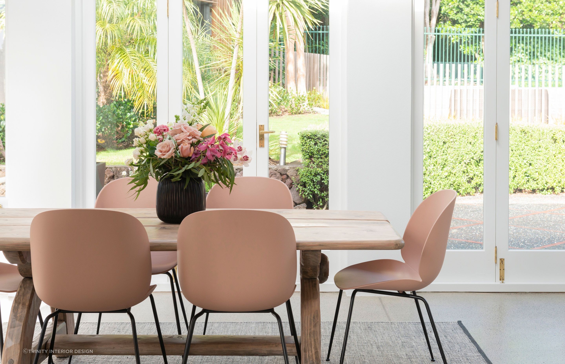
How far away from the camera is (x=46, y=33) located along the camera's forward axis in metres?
3.42

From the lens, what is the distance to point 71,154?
11.3 feet

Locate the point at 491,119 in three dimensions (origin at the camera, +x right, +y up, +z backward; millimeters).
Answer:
(1625, 487, -3455)

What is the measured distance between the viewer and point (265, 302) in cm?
166

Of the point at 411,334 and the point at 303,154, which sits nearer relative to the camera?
the point at 411,334

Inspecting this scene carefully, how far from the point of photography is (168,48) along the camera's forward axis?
358 centimetres

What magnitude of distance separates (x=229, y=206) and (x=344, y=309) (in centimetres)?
113

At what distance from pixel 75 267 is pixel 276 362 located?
1173 millimetres

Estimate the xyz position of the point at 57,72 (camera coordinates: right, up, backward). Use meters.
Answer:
(-1.74, 0.85, -3.42)

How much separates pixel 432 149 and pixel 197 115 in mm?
2158

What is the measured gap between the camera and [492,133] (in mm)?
3457

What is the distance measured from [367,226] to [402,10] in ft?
6.95

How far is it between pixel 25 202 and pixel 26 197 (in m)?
0.04

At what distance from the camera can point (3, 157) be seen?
359cm

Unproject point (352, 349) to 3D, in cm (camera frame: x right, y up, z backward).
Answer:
(38, -92, -244)

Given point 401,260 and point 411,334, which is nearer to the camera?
point 411,334

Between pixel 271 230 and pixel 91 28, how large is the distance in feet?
9.45

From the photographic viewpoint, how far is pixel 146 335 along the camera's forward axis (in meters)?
2.07

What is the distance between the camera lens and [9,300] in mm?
3275

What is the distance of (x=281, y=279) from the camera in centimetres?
166

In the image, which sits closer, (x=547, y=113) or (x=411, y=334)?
(x=411, y=334)
